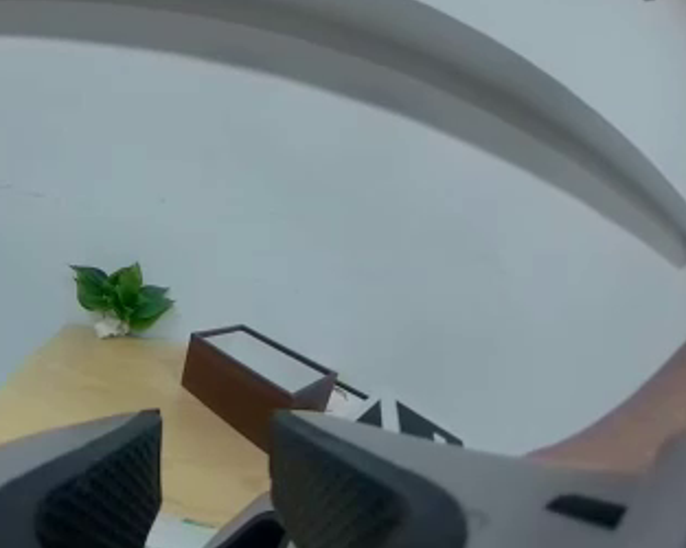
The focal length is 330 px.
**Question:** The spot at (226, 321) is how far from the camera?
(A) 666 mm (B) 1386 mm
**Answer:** (A) 666 mm

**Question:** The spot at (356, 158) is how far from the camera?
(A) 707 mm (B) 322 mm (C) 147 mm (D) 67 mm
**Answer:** (A) 707 mm

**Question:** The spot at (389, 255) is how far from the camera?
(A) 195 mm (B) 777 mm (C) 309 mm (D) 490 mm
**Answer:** (B) 777 mm

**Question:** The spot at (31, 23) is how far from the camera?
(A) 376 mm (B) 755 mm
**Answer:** (A) 376 mm

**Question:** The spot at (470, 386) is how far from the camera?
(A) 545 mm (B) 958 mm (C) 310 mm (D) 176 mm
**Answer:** (B) 958 mm

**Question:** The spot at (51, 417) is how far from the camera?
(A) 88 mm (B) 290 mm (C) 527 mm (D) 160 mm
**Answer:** (B) 290 mm

